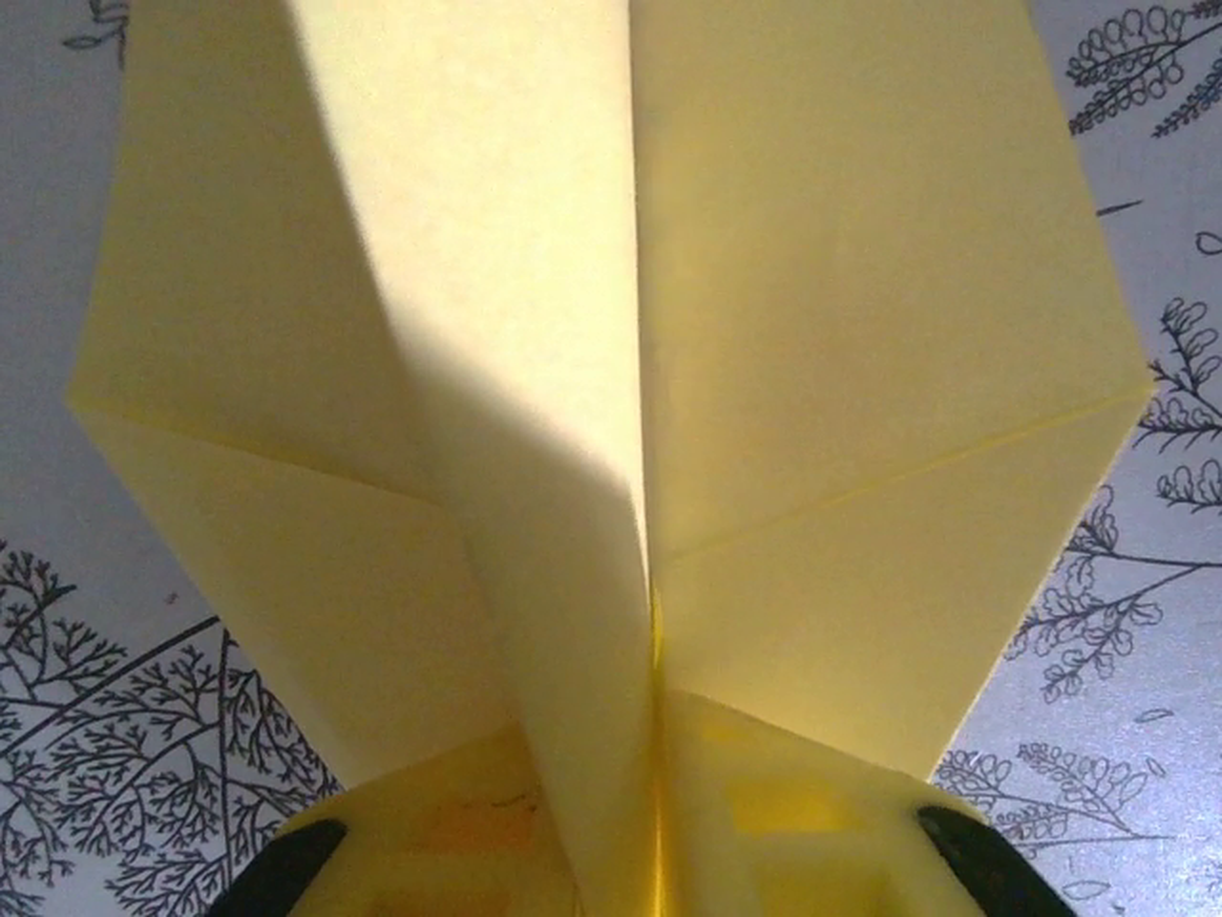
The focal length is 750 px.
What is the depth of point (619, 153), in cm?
8.0
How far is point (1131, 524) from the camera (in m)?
0.09
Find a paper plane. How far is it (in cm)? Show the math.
Position in the image: (841, 344)
Opposite edges: (107, 457), (1112, 457)
Span in the image = 1112 - 107 = 1005 px
Actual span ≈ 11.8 cm
Depth = focal length · actual span / span in the image = 750 · 11.8 / 1005 = 8.8 cm
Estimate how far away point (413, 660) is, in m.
0.09
